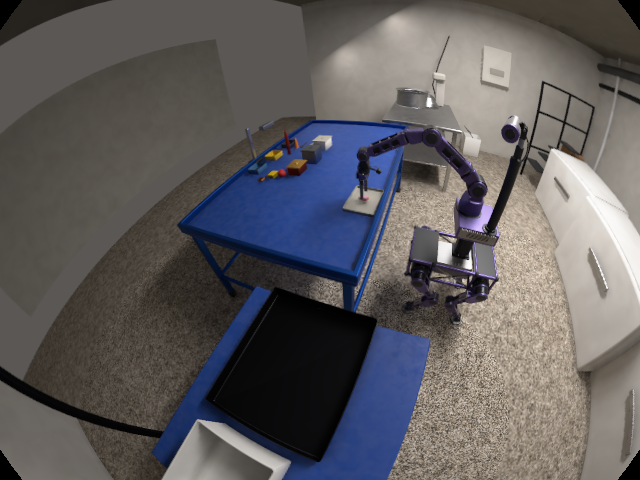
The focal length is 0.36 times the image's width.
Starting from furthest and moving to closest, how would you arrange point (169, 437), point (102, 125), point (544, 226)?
point (102, 125) → point (544, 226) → point (169, 437)

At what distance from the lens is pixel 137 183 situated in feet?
12.986

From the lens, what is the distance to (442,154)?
3.004 feet

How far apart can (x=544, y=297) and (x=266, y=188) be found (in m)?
2.688

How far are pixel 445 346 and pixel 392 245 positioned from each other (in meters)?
1.073

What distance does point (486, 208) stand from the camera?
1077 millimetres

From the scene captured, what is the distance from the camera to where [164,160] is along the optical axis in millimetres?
4480

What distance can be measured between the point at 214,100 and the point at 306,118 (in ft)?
9.034

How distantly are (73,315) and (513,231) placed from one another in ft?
19.268

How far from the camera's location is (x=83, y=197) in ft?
9.110

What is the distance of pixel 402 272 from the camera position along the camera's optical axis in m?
1.906

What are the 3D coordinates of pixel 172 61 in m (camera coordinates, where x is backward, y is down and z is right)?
(-3.571, -4.332, -3.580)

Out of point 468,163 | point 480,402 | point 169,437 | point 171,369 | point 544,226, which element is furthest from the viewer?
point 544,226

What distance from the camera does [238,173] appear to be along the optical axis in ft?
5.652

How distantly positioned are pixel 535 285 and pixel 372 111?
4196 millimetres

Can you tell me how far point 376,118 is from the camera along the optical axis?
166.87 inches

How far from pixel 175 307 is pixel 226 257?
75.1 centimetres

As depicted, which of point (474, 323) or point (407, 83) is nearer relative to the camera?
point (474, 323)

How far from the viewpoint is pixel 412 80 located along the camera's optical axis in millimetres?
3370

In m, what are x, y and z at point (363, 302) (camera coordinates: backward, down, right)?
(-1.749, 0.492, 0.343)

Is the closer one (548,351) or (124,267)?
(548,351)

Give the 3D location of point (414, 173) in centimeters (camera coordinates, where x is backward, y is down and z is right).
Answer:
(-309.0, -97.5, 138.5)

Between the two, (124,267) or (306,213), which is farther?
(124,267)
